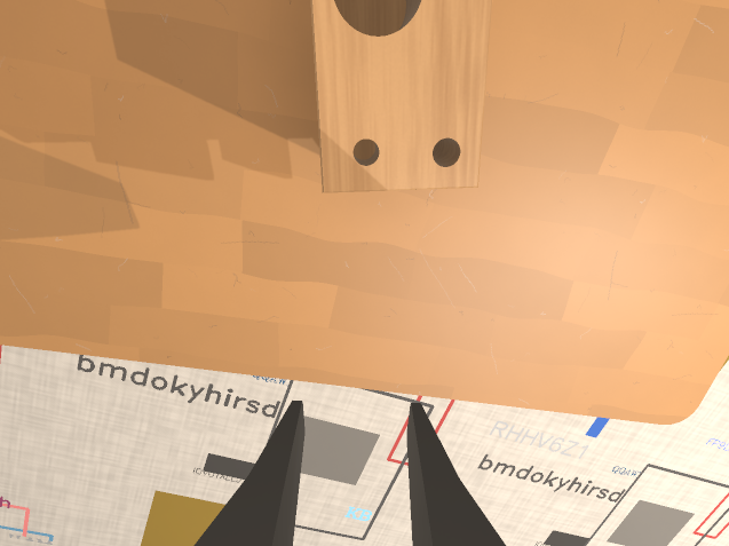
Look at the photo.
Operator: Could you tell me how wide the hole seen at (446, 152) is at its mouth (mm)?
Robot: 8
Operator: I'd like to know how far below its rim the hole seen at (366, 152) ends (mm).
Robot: 12
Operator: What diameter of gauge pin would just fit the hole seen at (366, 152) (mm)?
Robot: 7
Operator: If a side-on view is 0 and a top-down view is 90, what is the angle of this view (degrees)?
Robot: 68
